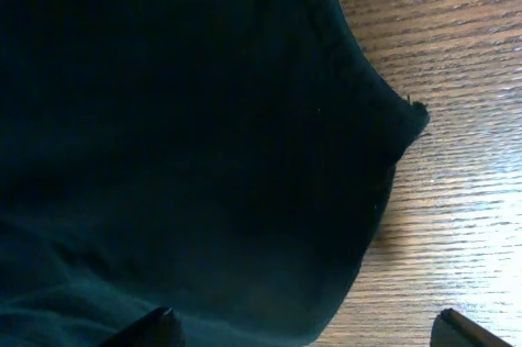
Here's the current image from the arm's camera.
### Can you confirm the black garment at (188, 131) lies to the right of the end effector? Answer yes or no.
no

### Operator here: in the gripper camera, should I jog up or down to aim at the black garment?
up

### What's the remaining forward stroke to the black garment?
approx. 3.6 centimetres

